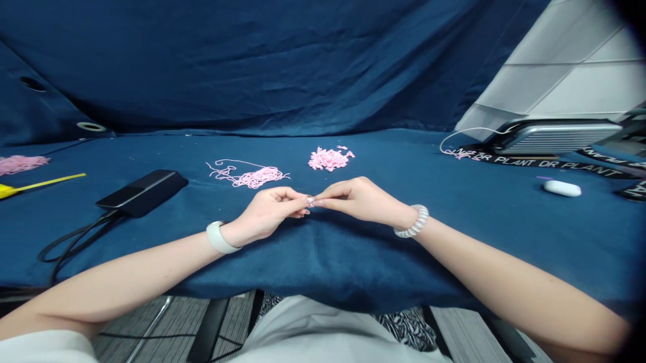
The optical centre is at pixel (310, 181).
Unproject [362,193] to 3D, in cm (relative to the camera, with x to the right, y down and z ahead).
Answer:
(6.4, 2.0, 19.4)

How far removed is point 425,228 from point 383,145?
0.45m

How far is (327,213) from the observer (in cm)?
28.8

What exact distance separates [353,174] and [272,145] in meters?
0.33

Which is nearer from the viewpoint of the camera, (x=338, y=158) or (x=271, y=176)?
(x=271, y=176)

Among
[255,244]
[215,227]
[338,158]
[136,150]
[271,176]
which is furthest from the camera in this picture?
[136,150]

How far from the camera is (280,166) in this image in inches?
17.52

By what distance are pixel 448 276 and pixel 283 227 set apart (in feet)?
0.80

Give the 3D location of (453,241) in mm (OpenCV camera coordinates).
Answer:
(154, 86, 170)

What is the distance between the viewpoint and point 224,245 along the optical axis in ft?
0.64

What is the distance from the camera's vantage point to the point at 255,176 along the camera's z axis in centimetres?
39.5

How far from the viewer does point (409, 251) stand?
0.776ft

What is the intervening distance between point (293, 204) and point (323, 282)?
0.14 m

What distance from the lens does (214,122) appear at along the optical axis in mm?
704

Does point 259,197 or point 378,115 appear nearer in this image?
point 259,197

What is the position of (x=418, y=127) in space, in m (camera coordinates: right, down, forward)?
(0.441, -0.290, 0.644)

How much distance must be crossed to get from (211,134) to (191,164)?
27.5cm

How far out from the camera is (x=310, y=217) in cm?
28.2

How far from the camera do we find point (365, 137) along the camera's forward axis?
0.60 m

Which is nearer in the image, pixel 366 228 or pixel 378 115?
pixel 366 228

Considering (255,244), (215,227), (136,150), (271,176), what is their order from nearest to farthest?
(215,227), (255,244), (271,176), (136,150)

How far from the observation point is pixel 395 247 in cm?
24.1

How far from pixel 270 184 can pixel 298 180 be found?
67mm
